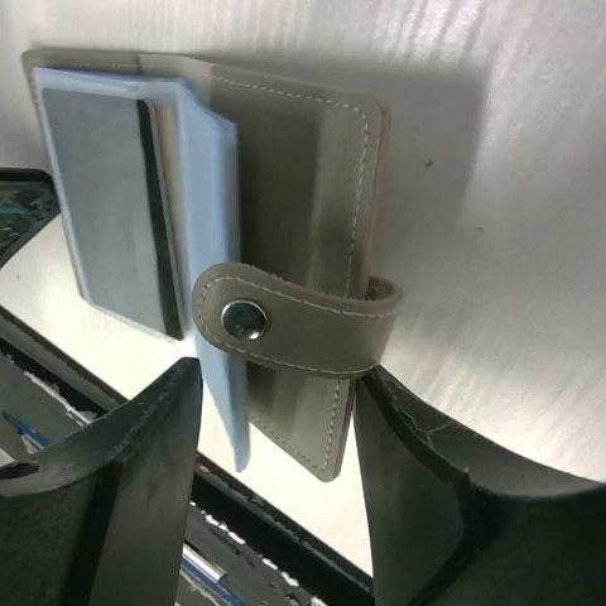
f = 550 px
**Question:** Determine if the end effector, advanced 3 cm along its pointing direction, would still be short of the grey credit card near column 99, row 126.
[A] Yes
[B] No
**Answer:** A

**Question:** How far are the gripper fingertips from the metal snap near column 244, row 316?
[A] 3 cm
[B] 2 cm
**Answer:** A

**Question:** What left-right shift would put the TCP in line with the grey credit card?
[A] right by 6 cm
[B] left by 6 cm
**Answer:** B

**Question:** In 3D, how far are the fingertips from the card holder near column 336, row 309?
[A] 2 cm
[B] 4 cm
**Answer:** B

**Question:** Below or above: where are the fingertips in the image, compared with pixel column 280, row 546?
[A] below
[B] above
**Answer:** B

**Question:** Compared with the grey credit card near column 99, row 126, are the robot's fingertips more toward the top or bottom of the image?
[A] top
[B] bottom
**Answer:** B

